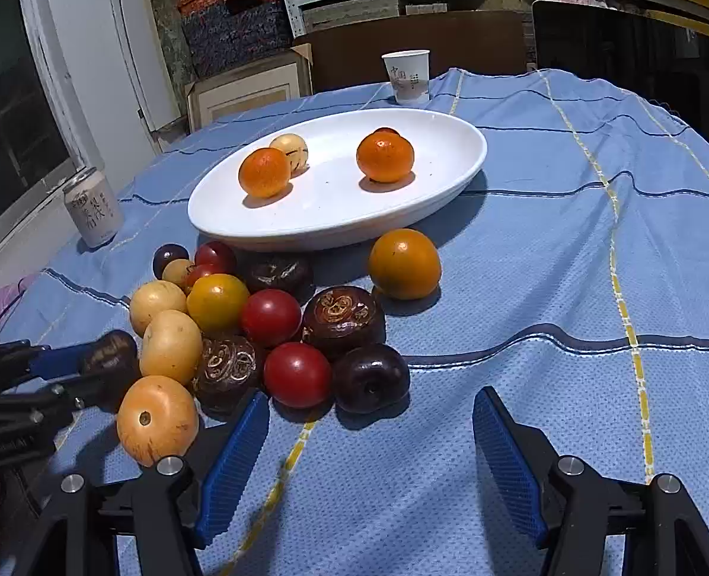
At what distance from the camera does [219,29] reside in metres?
1.32

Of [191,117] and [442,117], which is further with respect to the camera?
[191,117]

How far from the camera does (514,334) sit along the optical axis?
16.2 cm

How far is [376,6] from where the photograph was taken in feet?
3.64

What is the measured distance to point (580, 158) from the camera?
0.28m

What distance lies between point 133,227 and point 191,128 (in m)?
1.41

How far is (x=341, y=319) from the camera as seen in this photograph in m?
0.17

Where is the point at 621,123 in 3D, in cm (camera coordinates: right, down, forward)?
(30.1, -19.3, 30.3)

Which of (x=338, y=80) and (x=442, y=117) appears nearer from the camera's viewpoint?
(x=442, y=117)

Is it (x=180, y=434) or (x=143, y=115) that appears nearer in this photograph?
(x=180, y=434)

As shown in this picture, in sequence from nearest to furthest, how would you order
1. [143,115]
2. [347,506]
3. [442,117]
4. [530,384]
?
[347,506]
[530,384]
[442,117]
[143,115]

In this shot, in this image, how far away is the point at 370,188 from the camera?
0.960 feet

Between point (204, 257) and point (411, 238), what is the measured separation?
144mm

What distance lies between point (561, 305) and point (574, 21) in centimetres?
348.0

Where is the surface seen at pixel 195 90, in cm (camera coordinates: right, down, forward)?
(-75.8, -93.3, 142.5)

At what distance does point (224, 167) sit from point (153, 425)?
28.0 centimetres

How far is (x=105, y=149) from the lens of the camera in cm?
117.6

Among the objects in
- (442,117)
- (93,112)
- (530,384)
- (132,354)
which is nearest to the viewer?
(530,384)

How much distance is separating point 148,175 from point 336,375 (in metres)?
0.54

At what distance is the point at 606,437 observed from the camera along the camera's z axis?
113 millimetres

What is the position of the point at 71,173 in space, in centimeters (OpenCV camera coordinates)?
(-115.8, -47.2, 110.4)

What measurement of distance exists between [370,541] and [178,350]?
0.13m

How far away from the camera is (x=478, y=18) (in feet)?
3.28
